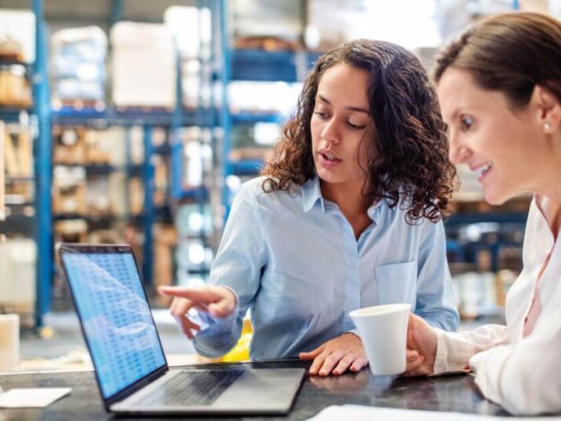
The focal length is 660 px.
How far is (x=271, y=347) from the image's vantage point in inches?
72.3

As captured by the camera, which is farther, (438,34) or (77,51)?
(77,51)

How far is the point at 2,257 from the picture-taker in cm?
663

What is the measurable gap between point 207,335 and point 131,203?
8.87 m

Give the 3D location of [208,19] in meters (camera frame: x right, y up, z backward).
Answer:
(-1.03, 2.73, -9.36)

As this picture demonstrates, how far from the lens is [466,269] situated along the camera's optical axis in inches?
252

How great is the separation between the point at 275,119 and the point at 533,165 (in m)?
5.49

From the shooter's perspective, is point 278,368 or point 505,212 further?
point 505,212

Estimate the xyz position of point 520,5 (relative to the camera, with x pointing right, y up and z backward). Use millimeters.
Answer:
(2160, 1847, -5884)

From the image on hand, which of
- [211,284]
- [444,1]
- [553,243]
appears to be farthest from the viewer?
[444,1]

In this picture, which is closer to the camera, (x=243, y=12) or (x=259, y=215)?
(x=259, y=215)

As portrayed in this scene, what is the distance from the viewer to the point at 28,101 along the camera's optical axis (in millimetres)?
6676

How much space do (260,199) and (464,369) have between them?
2.36 feet

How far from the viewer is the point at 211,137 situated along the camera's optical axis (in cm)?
638

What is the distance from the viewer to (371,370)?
1.41m

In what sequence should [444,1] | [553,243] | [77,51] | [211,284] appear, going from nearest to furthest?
[553,243] < [211,284] < [444,1] < [77,51]

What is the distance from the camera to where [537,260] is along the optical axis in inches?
54.3

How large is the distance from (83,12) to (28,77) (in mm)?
8006

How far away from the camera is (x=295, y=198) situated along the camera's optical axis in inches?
72.5

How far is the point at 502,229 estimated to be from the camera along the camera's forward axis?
29.2 feet

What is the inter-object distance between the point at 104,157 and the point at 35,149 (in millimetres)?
2562

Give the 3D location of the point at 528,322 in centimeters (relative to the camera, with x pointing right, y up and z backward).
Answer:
(50, -22, -131)

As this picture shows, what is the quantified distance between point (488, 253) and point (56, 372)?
619cm
